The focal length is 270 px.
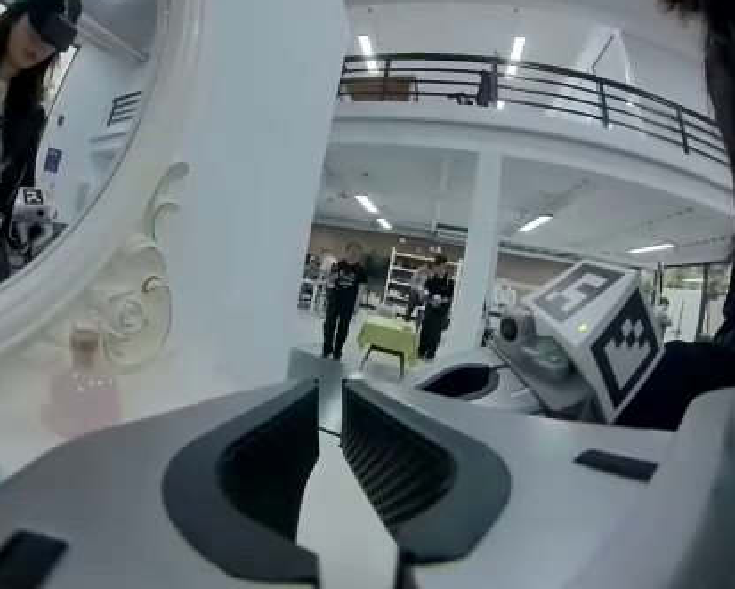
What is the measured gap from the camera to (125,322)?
0.263 metres

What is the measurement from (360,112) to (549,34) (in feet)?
12.010

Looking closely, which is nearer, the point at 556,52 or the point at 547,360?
the point at 547,360

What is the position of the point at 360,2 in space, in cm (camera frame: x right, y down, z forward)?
(3.3, -395.4, 238.9)

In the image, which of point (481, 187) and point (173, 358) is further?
point (481, 187)

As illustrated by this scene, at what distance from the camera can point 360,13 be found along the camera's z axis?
2.920 metres

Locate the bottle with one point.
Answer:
[88, 390]

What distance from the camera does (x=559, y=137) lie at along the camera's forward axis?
1996mm

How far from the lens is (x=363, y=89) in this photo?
8.392ft

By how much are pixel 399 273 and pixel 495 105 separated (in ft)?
11.763

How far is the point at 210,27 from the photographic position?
24.0 cm

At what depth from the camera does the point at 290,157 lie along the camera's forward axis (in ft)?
2.020

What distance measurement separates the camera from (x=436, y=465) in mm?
65

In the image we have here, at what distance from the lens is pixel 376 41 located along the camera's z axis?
11.229ft

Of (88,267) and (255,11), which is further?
(255,11)

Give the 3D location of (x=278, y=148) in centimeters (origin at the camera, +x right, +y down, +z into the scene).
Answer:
(-20.6, -34.0, 54.5)

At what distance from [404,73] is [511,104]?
1272 mm
